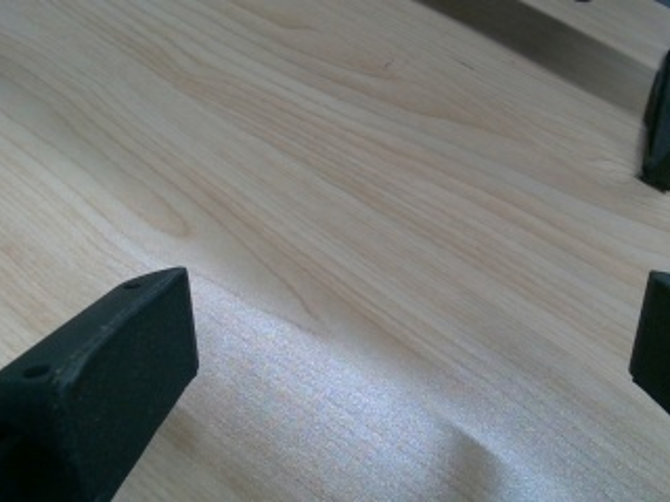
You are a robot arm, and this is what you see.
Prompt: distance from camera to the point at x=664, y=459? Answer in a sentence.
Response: The camera's distance to the point at x=664, y=459 comes out to 16.5 cm.

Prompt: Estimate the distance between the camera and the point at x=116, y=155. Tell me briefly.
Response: The depth at the point at x=116, y=155 is 20.7 cm.

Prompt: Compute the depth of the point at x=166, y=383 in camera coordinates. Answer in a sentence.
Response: From the viewpoint of this photo, the point at x=166, y=383 is 8.4 cm away.

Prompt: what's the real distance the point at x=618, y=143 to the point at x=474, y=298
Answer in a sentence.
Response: Going straight from the point at x=618, y=143 to the point at x=474, y=298 covers 19.8 cm.

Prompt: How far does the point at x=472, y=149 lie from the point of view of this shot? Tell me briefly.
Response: The depth of the point at x=472, y=149 is 26.3 cm.

